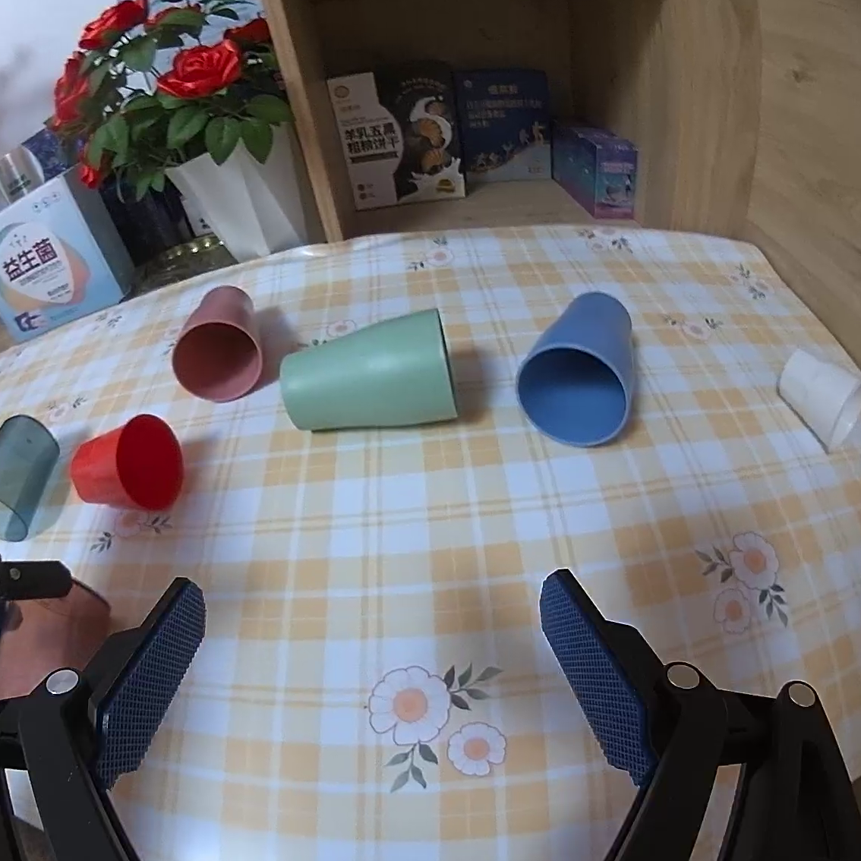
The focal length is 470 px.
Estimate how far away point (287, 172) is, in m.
0.45
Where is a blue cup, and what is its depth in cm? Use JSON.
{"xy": [575, 380], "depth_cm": 29.0}
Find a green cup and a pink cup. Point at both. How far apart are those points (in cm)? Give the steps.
Green cup: pixel (386, 373), depth ≈ 26.8 cm
Pink cup: pixel (217, 352), depth ≈ 37.2 cm
Difference in the image plane ≈ 14.2 cm
Depth difference = 37.2 − 26.8 = 10.4 cm
Straight-line distance = √(difference in the image plane² + depth difference²) = √(14.2² + 10.4²) = 17.6 cm
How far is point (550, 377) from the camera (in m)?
0.28
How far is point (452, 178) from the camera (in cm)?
60.0
